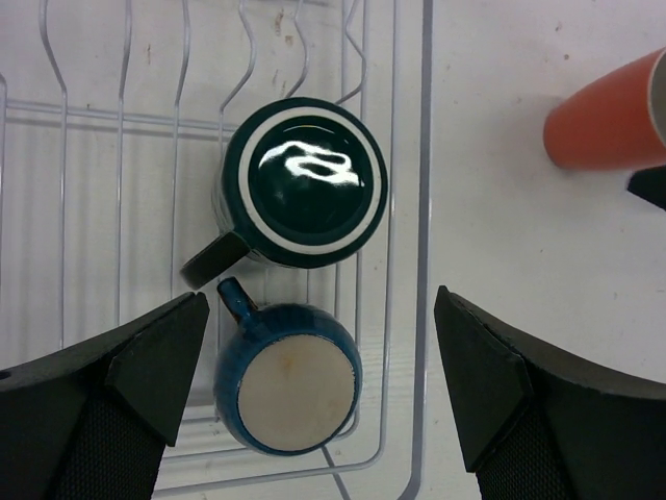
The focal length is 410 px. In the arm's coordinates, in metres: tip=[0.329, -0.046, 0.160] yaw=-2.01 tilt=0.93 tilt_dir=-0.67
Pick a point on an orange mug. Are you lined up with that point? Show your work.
Orange mug: pixel (609, 127)
Spot straight below the gripper: (280, 304)
Error right in the picture: about 0.237 m
Error up in the picture: about 0.124 m
Picture right, in the arm's axes = (cos(yaw), sin(yaw)) = (cos(-2.01), sin(-2.01)) = (-0.425, -0.905)
Picture up, in the arm's axes = (-sin(yaw), cos(yaw)) = (0.905, -0.425)
Move = error right * picture right + error up * picture up = 0.237 * (-0.425, -0.905) + 0.124 * (0.905, -0.425) = (0.011, -0.267) m
New position = tip + move = (0.329, -0.046) + (0.011, -0.267) = (0.340, -0.313) m
Distance to move = sqrt(0.011^2 + (-0.267)^2) = 0.267 m
Lined up (within 0.02 m)? 0.267 >= 0.02, so no
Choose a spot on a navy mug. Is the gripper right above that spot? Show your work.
Navy mug: pixel (289, 372)
Spot straight below the gripper: (280, 304)
Error right in the picture: about 0.002 m
Error up in the picture: about -0.033 m
Picture right, in the arm's axes = (cos(yaw), sin(yaw)) = (cos(-2.01), sin(-2.01)) = (-0.425, -0.905)
Picture up, in the arm's axes = (-sin(yaw), cos(yaw)) = (0.905, -0.425)
Move = error right * picture right + error up * picture up = 0.002 * (-0.425, -0.905) + (-0.033) * (0.905, -0.425) = (-0.031, 0.012) m
New position = tip + move = (0.329, -0.046) + (-0.031, 0.012) = (0.298, -0.034) m
Distance to move = sqrt((-0.031)^2 + 0.012^2) = 0.033 m
Lined up (within 0.02 m)? 0.033 >= 0.02, so no
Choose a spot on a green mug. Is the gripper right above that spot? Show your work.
Green mug: pixel (302, 186)
Spot straight below the gripper: (280, 304)
Error right in the picture: about 0.002 m
Error up in the picture: about 0.057 m
Picture right, in the arm's axes = (cos(yaw), sin(yaw)) = (cos(-2.01), sin(-2.01)) = (-0.425, -0.905)
Picture up, in the arm's axes = (-sin(yaw), cos(yaw)) = (0.905, -0.425)
Move = error right * picture right + error up * picture up = 0.002 * (-0.425, -0.905) + 0.057 * (0.905, -0.425) = (0.051, -0.026) m
New position = tip + move = (0.329, -0.046) + (0.051, -0.026) = (0.380, -0.072) m
Distance to move = sqrt(0.051^2 + (-0.026)^2) = 0.057 m
Lined up (within 0.02 m)? 0.057 >= 0.02, so no
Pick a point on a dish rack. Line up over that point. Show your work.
Dish rack: pixel (111, 153)
Spot straight below the gripper: (280, 304)
Error right in the picture: about -0.101 m
Error up in the picture: about 0.095 m
Picture right, in the arm's axes = (cos(yaw), sin(yaw)) = (cos(-2.01), sin(-2.01)) = (-0.425, -0.905)
Picture up, in the arm's axes = (-sin(yaw), cos(yaw)) = (0.905, -0.425)
Move = error right * picture right + error up * picture up = -0.101 * (-0.425, -0.905) + 0.095 * (0.905, -0.425) = (0.129, 0.051) m
New position = tip + move = (0.329, -0.046) + (0.129, 0.051) = (0.458, 0.005) m
Distance to move = sqrt(0.129^2 + 0.051^2) = 0.139 m
Already lined up (within 0.02 m)? 0.139 >= 0.02, so no
